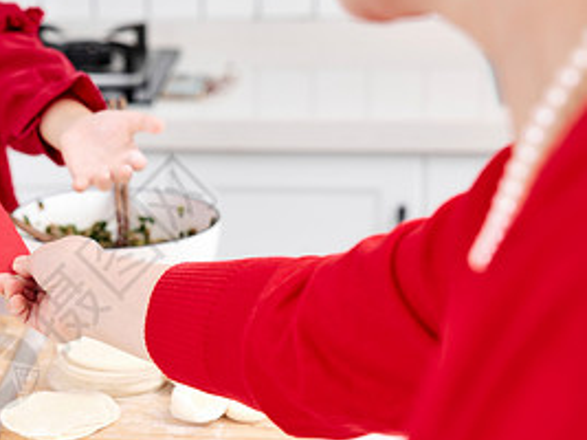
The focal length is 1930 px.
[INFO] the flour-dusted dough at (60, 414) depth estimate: 1.59 m
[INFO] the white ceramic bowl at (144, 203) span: 0.20 m
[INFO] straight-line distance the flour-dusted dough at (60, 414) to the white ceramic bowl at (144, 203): 0.35 m
